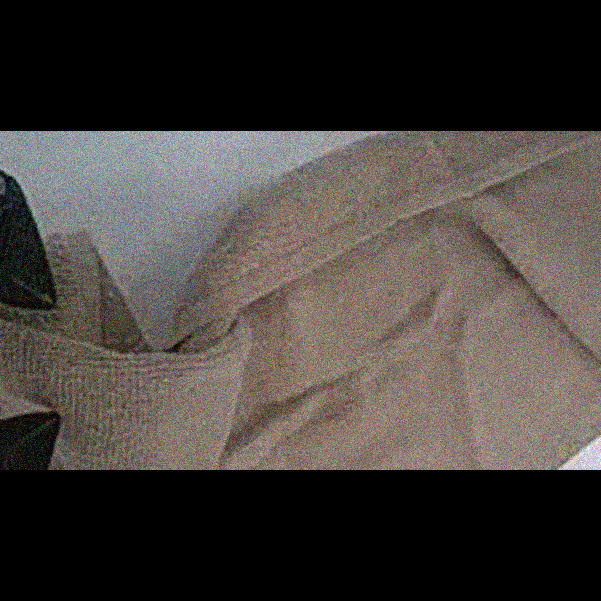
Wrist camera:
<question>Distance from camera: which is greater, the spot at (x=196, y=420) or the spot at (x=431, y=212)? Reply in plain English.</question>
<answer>The spot at (x=431, y=212) is more distant.</answer>
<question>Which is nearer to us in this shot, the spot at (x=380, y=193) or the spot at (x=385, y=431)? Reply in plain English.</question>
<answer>It looks like the spot at (x=380, y=193) is nearer.</answer>
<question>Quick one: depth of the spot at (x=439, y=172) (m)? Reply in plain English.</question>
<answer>I'd estimate 0.297 m.</answer>
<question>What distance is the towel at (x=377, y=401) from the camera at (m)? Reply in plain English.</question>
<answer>Its depth is about 0.326 m.</answer>
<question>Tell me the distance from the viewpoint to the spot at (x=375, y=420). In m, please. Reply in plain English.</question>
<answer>The depth is 0.327 m.</answer>
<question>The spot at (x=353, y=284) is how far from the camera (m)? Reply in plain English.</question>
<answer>I'd say 0.302 m.</answer>
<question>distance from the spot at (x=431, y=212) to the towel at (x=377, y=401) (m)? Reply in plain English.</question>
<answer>Around 0.106 m.</answer>
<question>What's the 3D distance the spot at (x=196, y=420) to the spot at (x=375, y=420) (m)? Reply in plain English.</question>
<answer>0.135 m</answer>
